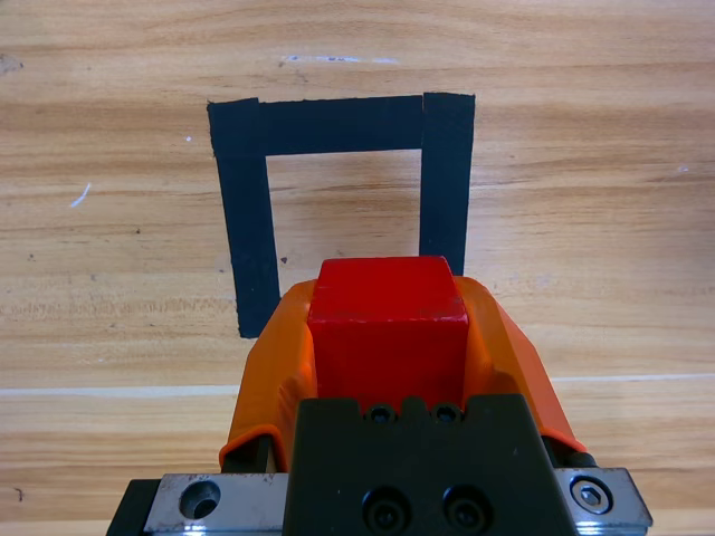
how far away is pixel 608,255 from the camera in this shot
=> About 19.1 cm.
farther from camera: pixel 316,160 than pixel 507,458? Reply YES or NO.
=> YES.
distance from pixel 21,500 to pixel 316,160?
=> About 25.6 cm.
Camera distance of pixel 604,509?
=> About 7.3 cm.
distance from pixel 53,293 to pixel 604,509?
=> About 22.2 cm.
